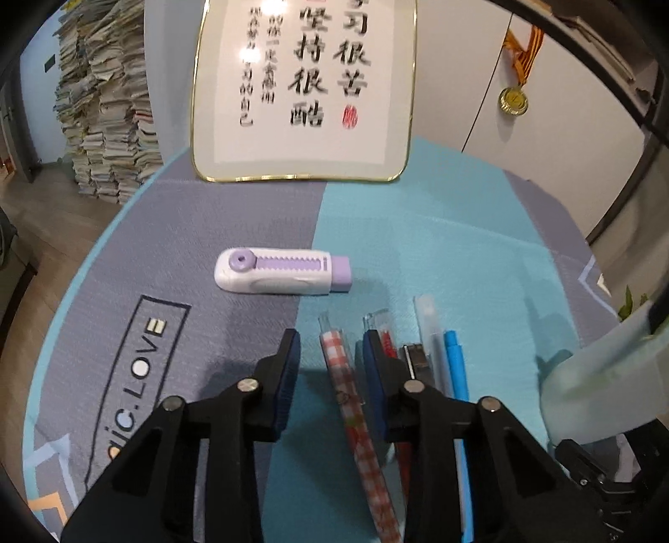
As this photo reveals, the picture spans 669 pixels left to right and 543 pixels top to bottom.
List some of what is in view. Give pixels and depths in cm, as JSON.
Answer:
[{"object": "clip pen", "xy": [418, 361], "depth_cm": 12.3}, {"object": "table", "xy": [460, 251], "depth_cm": 18.6}]

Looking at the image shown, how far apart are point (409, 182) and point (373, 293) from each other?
0.138 m

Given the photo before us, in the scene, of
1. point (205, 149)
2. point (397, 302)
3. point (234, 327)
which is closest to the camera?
point (234, 327)

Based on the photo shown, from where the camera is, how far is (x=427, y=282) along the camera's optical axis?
0.534ft

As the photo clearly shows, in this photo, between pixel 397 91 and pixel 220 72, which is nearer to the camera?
pixel 220 72

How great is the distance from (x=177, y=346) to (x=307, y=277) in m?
0.081

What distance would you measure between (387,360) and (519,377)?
0.114 m

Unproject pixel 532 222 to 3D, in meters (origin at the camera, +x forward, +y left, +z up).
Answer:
(0.242, -0.242, 0.062)

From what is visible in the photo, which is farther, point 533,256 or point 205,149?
point 533,256

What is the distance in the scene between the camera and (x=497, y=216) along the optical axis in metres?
0.227

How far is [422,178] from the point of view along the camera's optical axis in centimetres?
24.2

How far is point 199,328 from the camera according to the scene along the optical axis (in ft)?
0.403

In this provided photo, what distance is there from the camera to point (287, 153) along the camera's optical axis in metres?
0.192

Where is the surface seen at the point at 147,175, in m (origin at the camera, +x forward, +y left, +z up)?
(0.706, 0.695, 0.360)

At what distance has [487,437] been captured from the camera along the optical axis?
5.0cm

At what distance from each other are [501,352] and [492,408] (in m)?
0.099

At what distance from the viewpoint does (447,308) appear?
0.502 feet

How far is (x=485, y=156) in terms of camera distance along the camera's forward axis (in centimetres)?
46.4
